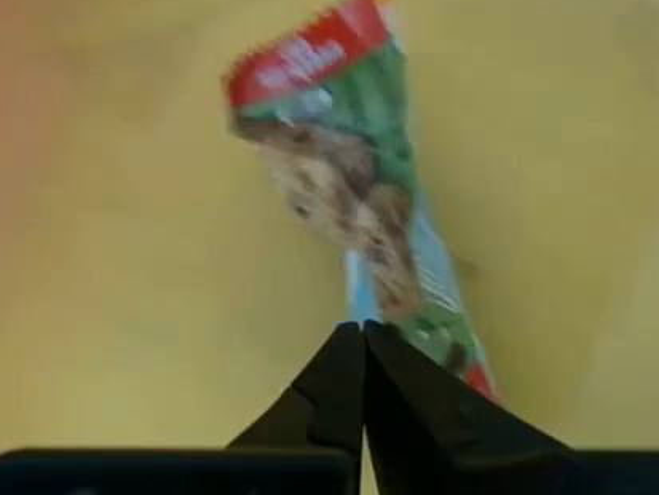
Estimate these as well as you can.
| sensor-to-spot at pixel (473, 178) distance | 136mm |
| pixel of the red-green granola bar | (347, 189) |
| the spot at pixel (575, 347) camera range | 138mm |
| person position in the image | person not found |
